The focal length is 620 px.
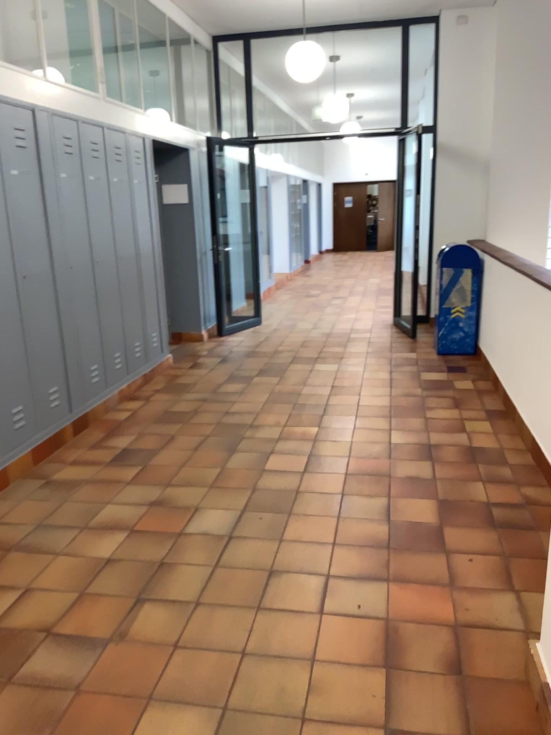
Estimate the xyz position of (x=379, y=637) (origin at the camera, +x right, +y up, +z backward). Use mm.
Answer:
(374, -994, -2201)

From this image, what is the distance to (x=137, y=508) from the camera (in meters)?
3.21

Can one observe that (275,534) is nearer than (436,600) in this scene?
No

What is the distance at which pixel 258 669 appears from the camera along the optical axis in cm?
207

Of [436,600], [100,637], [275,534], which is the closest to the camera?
[100,637]

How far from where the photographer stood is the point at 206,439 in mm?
4145

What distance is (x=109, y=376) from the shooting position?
16.0 feet

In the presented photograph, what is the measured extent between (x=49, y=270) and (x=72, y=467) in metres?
1.27

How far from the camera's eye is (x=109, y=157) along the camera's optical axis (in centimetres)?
472

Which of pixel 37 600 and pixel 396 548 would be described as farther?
pixel 396 548

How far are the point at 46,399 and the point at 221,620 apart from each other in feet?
7.18

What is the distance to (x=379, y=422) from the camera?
4.36 meters

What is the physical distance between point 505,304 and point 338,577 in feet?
9.65

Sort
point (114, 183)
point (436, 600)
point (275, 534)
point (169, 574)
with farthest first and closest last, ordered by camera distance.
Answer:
point (114, 183), point (275, 534), point (169, 574), point (436, 600)

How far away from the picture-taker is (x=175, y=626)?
7.52 ft

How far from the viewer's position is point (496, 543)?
2789 mm

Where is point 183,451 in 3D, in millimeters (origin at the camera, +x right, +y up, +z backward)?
(-584, -589, -3967)

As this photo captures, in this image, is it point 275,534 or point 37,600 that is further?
point 275,534

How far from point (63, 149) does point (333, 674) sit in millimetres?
3559

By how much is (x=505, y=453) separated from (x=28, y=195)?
3.30 metres

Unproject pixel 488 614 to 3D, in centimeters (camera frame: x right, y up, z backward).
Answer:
(80, -95, -231)

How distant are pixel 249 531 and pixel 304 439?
1.22 meters

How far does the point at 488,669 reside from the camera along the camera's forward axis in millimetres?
2039
